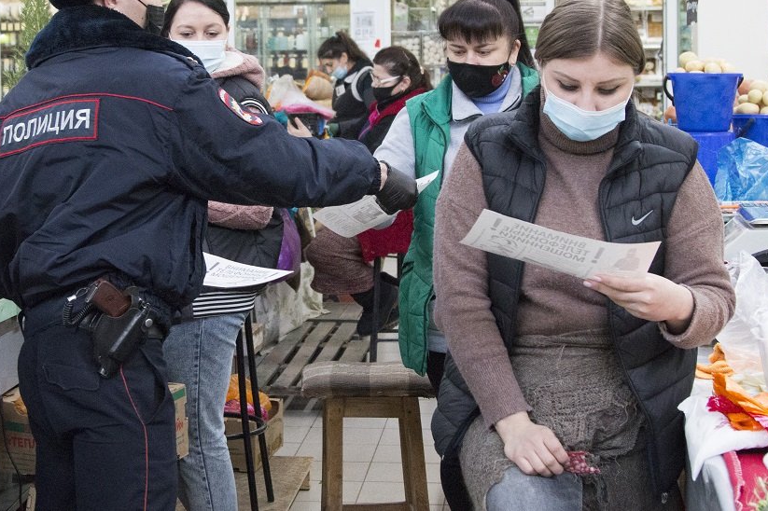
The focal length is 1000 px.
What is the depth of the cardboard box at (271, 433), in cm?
421.9
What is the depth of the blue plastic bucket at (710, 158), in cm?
395.1
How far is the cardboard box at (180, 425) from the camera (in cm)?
285.4
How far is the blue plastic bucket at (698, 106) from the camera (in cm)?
398.8
